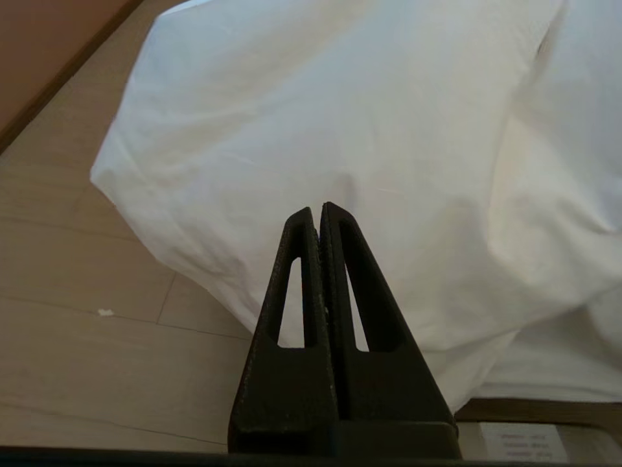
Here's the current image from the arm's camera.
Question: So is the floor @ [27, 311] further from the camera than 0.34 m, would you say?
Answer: Yes

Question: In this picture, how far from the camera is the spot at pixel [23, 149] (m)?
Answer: 1.060 m

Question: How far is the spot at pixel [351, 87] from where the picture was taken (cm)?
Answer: 30.8 cm

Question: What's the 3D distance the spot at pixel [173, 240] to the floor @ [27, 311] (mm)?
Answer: 638 mm

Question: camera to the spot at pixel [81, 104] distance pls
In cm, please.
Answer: 121.3 cm

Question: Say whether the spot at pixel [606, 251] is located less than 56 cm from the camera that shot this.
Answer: Yes

